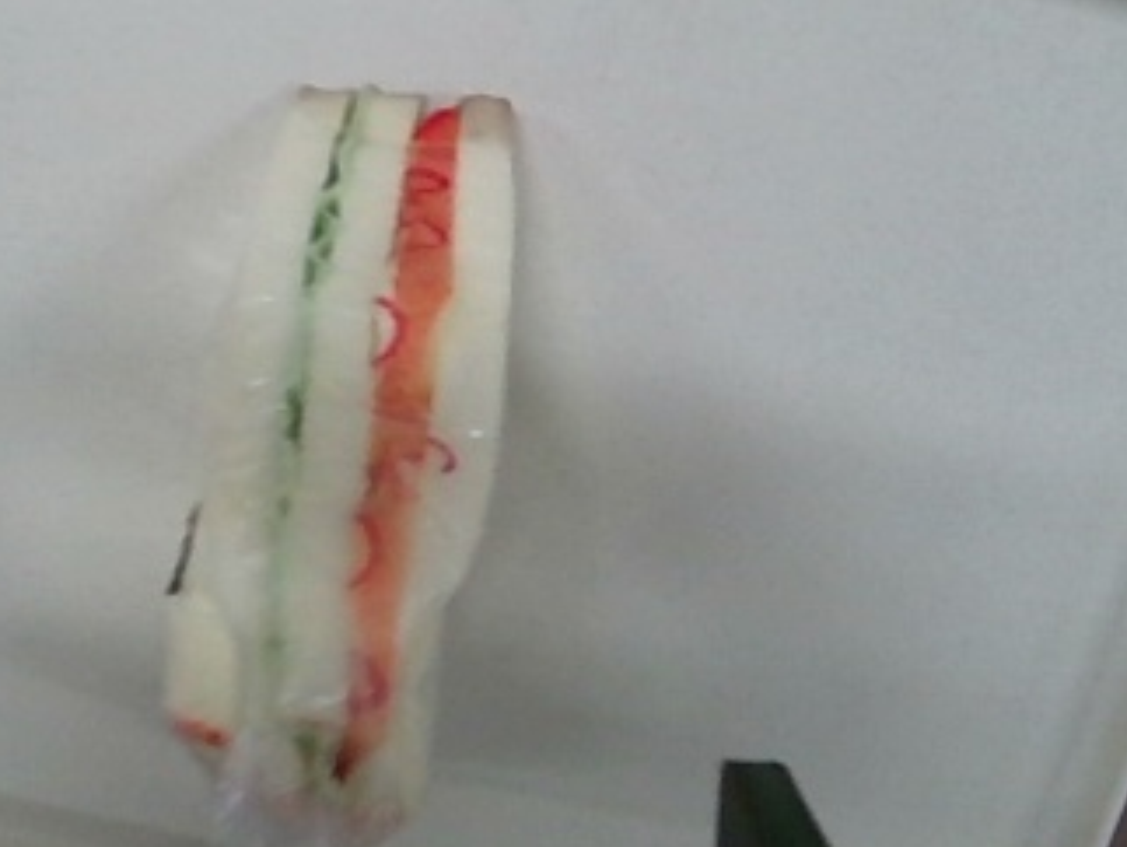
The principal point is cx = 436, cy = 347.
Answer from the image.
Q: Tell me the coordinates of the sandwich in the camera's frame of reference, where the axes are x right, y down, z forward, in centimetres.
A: -1.4, 2.1, 22.9
